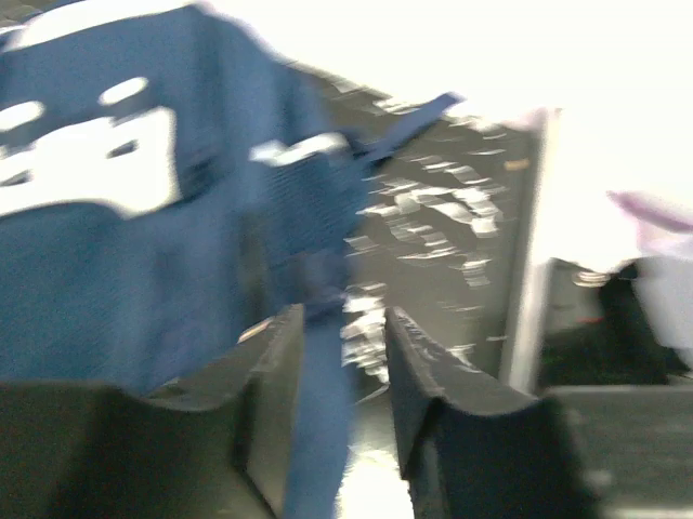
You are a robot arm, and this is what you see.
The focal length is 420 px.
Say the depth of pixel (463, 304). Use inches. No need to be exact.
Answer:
14 in
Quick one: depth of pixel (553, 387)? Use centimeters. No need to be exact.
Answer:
31 cm
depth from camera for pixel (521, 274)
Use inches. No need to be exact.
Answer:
15 in
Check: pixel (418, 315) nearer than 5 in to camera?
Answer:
no
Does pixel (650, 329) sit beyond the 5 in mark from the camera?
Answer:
yes
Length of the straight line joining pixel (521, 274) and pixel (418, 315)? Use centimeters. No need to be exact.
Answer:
11 cm
